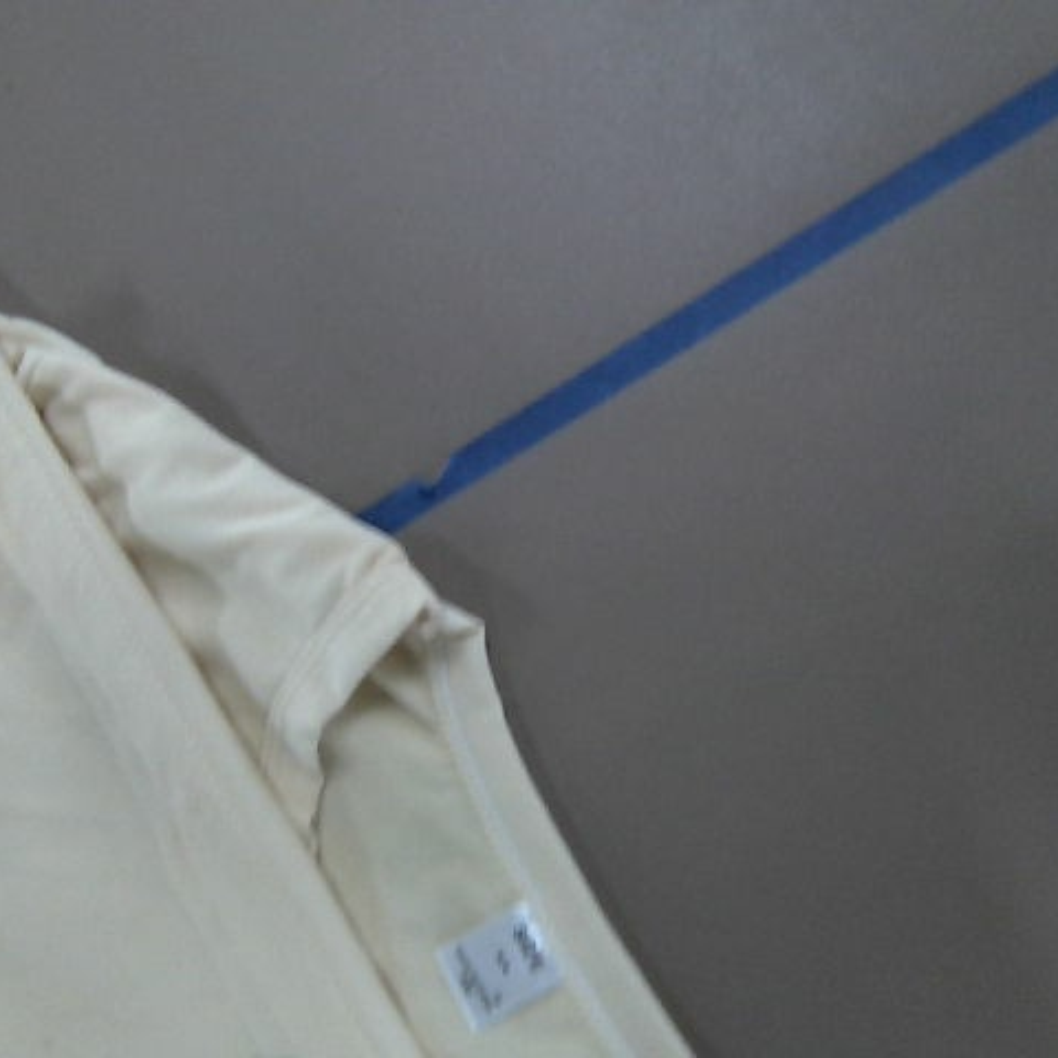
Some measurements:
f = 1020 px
The label measures 2.6 centimetres across.
